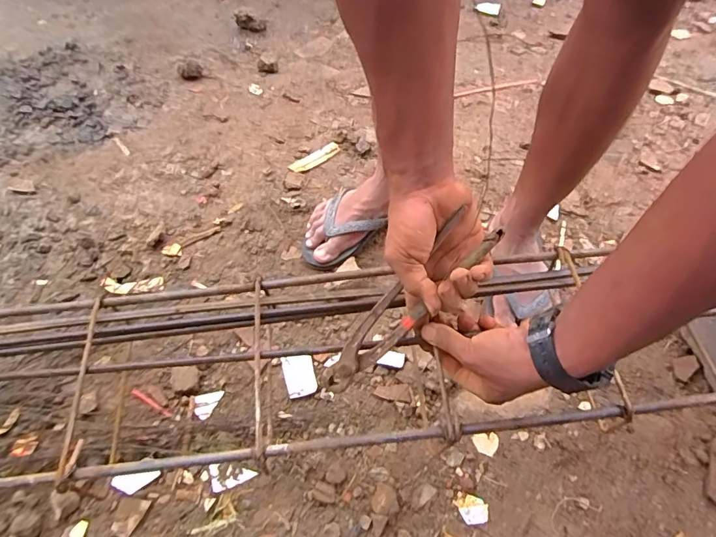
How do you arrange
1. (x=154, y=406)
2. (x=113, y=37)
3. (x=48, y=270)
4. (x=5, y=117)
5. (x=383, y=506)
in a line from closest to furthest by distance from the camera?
1. (x=383, y=506)
2. (x=154, y=406)
3. (x=48, y=270)
4. (x=5, y=117)
5. (x=113, y=37)

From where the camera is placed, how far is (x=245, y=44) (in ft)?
3.747

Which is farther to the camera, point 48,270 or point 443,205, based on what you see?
point 48,270

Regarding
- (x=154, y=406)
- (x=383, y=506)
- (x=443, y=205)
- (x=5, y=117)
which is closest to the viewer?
(x=443, y=205)

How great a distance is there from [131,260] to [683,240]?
774 mm

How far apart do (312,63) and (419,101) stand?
83.3 cm

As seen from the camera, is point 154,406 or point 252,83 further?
point 252,83

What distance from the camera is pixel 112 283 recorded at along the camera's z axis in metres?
0.743

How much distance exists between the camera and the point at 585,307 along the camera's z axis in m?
0.339

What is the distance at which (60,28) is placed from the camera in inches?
46.41

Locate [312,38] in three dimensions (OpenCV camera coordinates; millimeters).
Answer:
(-115, -583, 1157)

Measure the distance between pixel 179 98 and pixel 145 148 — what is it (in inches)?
6.73

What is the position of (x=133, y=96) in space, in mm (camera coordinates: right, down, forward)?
(-509, -391, 1034)

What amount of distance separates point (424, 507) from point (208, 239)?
1.799 feet

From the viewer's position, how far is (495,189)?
86.6 centimetres

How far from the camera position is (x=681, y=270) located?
0.902ft

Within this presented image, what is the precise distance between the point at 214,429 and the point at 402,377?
267mm

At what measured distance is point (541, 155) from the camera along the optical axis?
594 millimetres

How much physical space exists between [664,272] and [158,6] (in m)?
1.381

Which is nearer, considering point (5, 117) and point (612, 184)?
point (612, 184)

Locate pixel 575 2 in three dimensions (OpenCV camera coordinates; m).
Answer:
(0.584, -0.715, 1.225)

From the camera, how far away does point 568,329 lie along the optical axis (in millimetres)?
344

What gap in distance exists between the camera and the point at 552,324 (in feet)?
1.177
